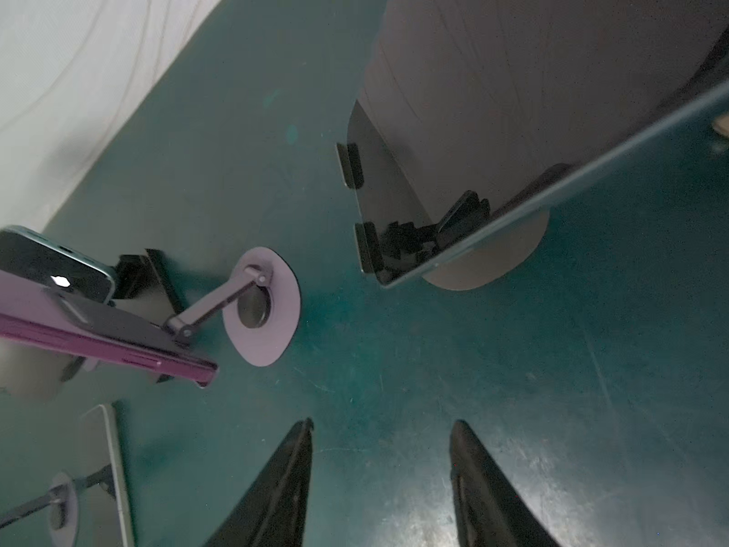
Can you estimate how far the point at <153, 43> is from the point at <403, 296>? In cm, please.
37.5 centimetres
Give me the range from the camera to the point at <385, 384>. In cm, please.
18.9 centimetres
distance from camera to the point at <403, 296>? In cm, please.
18.6 centimetres
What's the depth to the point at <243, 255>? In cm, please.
26.0 centimetres
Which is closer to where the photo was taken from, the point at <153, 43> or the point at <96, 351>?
The point at <96, 351>
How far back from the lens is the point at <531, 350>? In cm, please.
14.9 centimetres
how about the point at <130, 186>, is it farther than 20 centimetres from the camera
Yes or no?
Yes
